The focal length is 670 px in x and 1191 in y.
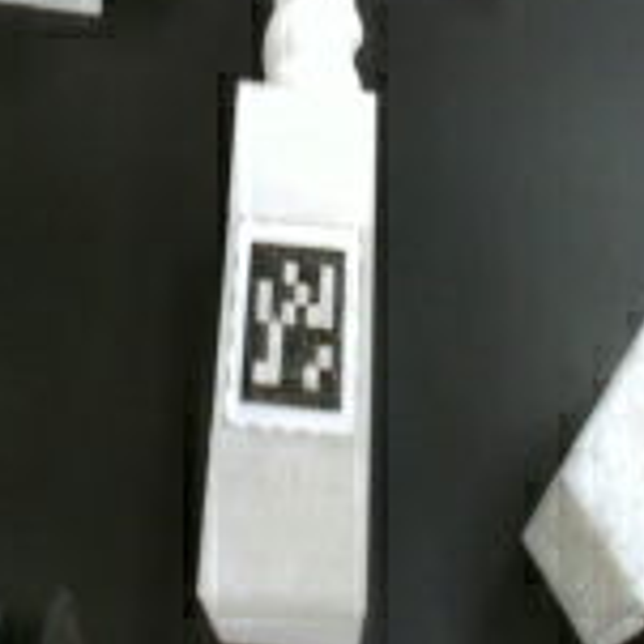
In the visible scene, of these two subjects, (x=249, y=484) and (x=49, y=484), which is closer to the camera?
(x=249, y=484)

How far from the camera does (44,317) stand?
167 millimetres

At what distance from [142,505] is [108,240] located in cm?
4.1

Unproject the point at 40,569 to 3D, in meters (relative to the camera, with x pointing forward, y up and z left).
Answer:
(0.153, -0.031, 0.063)

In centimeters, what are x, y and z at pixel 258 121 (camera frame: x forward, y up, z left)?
(14.2, 2.4, 1.4)

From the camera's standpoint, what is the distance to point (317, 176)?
0.14 meters

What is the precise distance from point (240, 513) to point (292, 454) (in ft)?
0.04

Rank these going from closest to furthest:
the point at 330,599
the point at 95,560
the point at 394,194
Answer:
the point at 330,599
the point at 95,560
the point at 394,194

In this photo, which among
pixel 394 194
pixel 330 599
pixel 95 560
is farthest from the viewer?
pixel 394 194

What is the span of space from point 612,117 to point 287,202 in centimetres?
9.4

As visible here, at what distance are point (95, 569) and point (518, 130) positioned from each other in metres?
0.12

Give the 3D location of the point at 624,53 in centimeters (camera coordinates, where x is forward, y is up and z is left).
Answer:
(18.2, 4.1, -8.2)

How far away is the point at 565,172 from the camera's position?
174 millimetres

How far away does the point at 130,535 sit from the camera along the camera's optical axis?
15.4 centimetres

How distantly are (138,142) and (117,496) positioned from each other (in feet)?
0.18

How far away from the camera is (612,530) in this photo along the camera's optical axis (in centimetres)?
12.2

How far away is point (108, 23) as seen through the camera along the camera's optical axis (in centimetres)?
18.6

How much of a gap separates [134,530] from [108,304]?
3.3 cm

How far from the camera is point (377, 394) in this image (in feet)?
0.53

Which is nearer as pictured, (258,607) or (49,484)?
(258,607)

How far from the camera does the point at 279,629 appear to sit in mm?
130

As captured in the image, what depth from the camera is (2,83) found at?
18.2 centimetres
